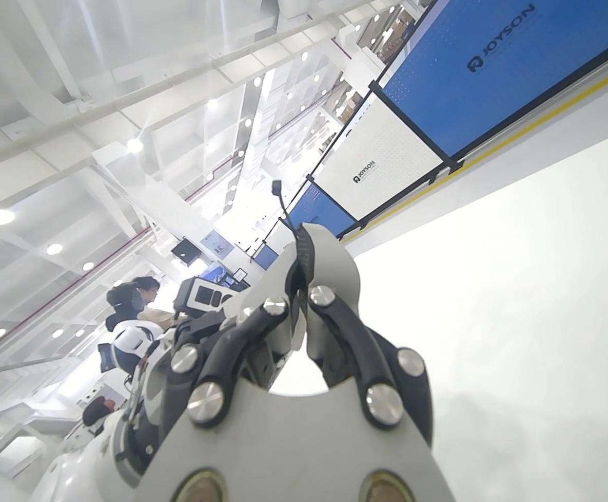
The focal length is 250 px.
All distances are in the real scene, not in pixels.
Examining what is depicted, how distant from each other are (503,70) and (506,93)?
15.9 cm

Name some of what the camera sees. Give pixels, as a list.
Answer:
- zip tie [282, 206]

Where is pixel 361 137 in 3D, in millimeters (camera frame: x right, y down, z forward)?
(637, -1221, 2450)

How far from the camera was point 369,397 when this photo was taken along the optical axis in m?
0.068

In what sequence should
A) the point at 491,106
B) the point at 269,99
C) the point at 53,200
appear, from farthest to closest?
the point at 269,99
the point at 53,200
the point at 491,106

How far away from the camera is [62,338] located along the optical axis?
6.898 meters

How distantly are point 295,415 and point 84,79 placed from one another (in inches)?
287.17

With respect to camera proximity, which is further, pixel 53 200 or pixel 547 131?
pixel 53 200

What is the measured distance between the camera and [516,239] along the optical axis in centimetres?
28.5

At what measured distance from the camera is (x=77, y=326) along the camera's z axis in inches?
276.08

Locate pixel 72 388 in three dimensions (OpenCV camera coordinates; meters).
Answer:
(-6.220, 3.696, 6.228)

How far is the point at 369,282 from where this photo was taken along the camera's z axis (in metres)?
0.526

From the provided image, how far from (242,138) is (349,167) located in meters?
6.498

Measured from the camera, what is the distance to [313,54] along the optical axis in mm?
8073

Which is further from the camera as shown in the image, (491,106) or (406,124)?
(406,124)

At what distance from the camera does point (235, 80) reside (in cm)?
622.3

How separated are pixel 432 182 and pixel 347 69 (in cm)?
838.3

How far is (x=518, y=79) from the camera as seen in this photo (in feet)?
5.227
